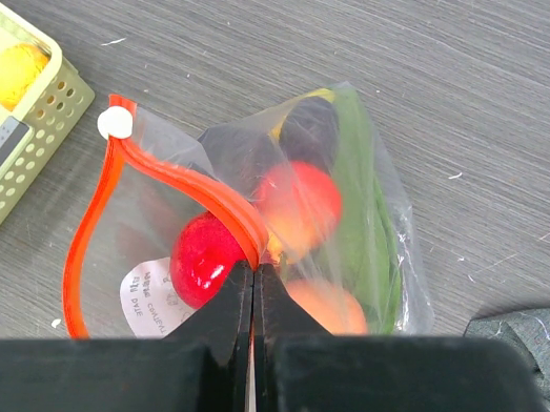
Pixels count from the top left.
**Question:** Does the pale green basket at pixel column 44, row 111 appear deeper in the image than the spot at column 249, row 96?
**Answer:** no

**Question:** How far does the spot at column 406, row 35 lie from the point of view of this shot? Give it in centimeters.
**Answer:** 39 cm

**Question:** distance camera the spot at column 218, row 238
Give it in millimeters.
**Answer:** 270 mm

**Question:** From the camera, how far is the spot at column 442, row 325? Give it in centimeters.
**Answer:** 35 cm

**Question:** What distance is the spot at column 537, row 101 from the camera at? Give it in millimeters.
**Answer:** 375 mm

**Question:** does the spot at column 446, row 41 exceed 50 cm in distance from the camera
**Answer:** no

